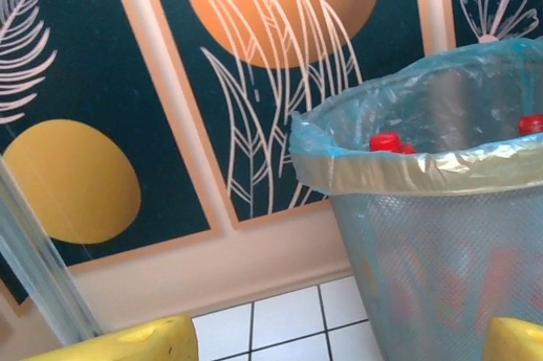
<question>Moving the red cap at [531, 123] toward the bin at [480, 226]: up or down, as seen in the picture?</question>
<answer>down</answer>
<question>To get to the bin at [480, 226], which way along the depth axis does the red cap at [531, 123] move, closer to the camera or farther from it?</question>
<answer>closer</answer>
<question>would moving the gripper left put more distance between it and the red cap at [531, 123]?</question>
<answer>yes</answer>
